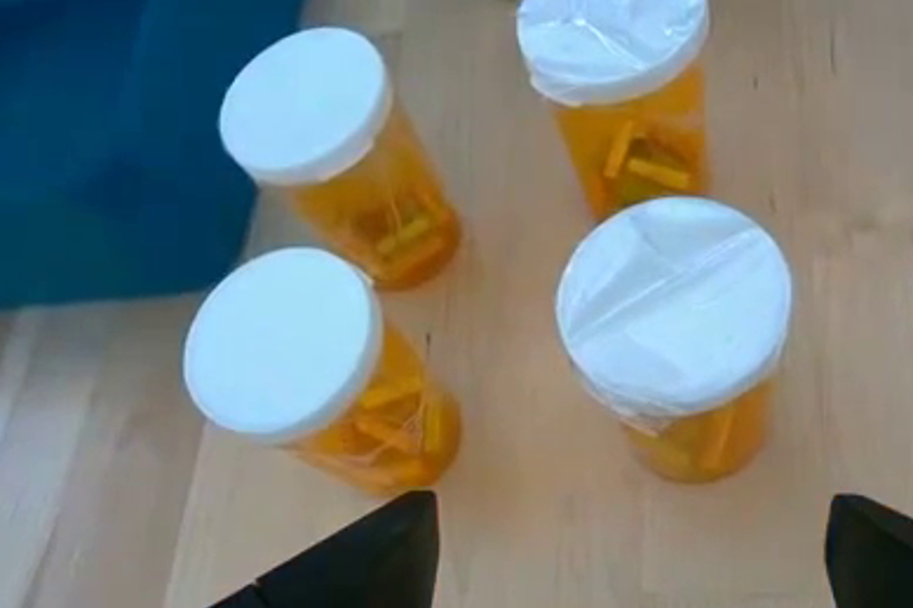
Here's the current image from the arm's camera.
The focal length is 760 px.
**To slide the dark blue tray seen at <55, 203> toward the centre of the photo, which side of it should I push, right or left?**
left

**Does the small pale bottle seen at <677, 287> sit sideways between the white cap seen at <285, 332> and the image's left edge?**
no

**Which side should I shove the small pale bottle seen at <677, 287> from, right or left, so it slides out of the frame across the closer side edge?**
left

